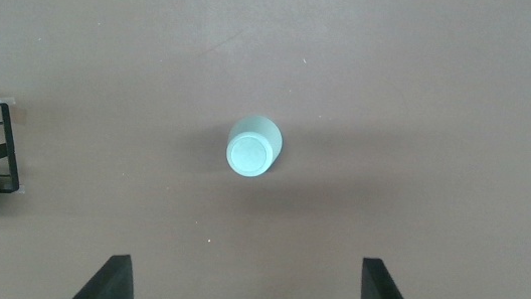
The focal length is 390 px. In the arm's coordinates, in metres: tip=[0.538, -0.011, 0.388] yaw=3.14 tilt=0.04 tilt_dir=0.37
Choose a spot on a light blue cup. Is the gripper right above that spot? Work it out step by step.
Light blue cup: at (255, 141)
Where the gripper would land: (276, 134)
Offset right in the picture ≈ -0.023 m
Offset up in the picture ≈ 0.001 m
Picture right, in the arm's axes = (cos(yaw), sin(yaw)) = (cos(3.14), sin(3.14)) = (-1.000, 0.002)
Picture up, in the arm's axes = (-sin(yaw), cos(yaw)) = (-0.002, -1.000)
Move = offset right * picture right + offset up * picture up = -0.023 * (-1.000, 0.002) + 0.001 * (-0.002, -1.000) = (0.023, -0.001) m
New position = tip + move = (0.538, -0.011) + (0.023, -0.001) = (0.561, -0.012) m
Length of the move = sqrt(0.023^2 + (-0.001)^2) = 0.023 m
Lined up (within 0.02 m)? 0.023 >= 0.02, so no
